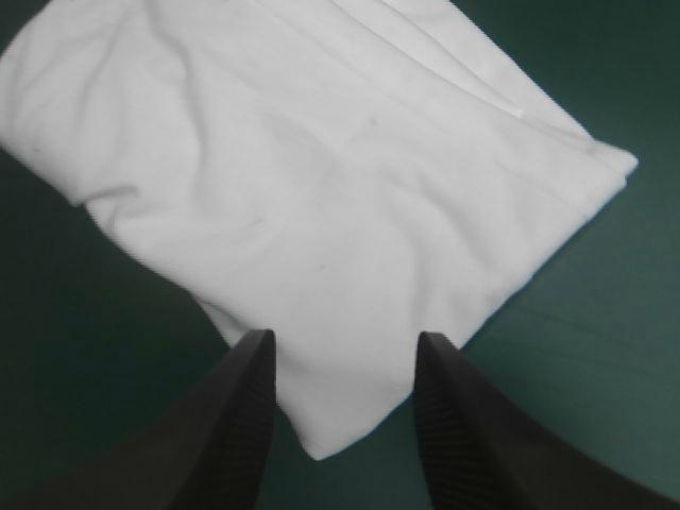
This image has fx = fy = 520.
[INFO] the white cloth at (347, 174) lateral position vs fingertips: 2mm right
[INFO] gripper advance to level with the white cloth: 105mm
